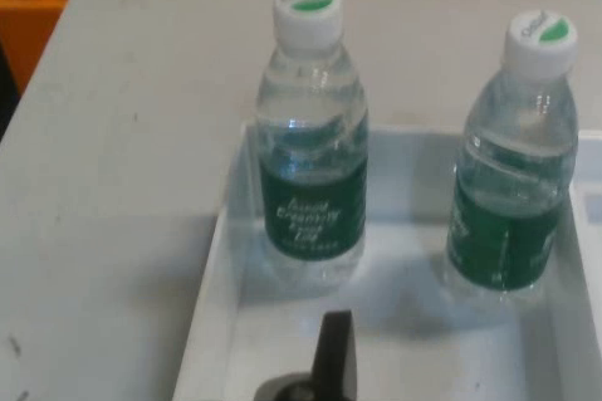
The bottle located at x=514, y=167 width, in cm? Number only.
5.6
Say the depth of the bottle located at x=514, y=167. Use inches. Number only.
14.6
